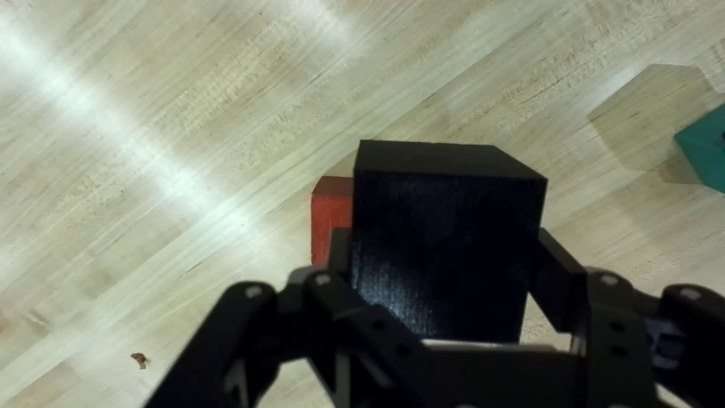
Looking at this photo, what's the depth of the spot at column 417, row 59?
~28.0 cm

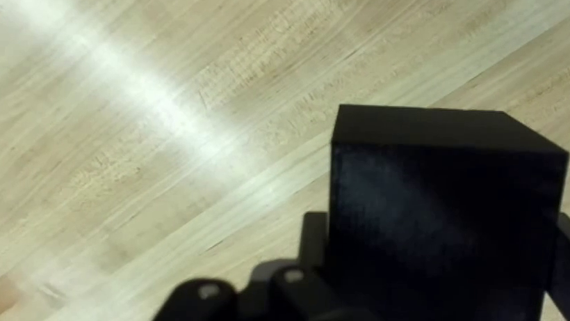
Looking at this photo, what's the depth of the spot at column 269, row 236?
~38.9 cm

